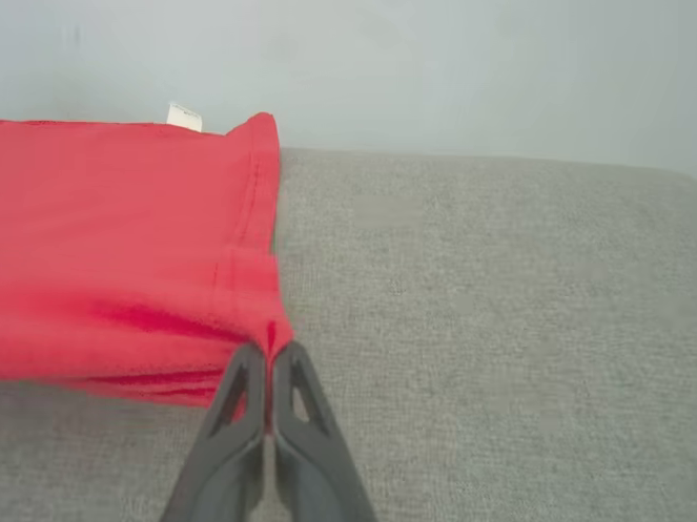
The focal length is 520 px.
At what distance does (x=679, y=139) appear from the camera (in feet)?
1.772

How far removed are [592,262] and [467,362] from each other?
0.093 m

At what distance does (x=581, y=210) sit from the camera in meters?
0.274

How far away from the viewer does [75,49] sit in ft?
1.550

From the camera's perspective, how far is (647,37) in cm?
48.2

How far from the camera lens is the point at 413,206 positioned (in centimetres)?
25.0

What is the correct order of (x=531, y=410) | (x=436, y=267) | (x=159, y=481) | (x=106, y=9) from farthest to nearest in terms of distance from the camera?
(x=106, y=9) > (x=436, y=267) > (x=531, y=410) > (x=159, y=481)

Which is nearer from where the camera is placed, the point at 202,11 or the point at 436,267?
the point at 436,267

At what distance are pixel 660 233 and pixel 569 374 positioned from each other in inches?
4.74

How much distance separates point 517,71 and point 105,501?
0.490 metres

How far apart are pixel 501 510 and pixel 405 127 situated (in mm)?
424

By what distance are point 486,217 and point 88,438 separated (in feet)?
0.634

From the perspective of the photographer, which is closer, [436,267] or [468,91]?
[436,267]

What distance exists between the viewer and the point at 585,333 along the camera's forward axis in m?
0.208

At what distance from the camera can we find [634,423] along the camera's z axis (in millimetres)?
182

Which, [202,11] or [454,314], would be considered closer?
[454,314]

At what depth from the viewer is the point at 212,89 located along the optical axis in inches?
19.63

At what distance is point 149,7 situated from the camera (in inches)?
17.84

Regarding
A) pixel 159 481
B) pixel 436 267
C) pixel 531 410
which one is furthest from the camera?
pixel 436 267

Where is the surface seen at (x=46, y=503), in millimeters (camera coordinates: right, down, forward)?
(-82, 66, 126)

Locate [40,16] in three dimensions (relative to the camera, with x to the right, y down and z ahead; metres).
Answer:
(-0.280, -0.224, 0.453)

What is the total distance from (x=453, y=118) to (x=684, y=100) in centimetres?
21.0

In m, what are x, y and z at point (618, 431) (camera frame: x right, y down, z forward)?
(0.090, 0.057, 0.178)
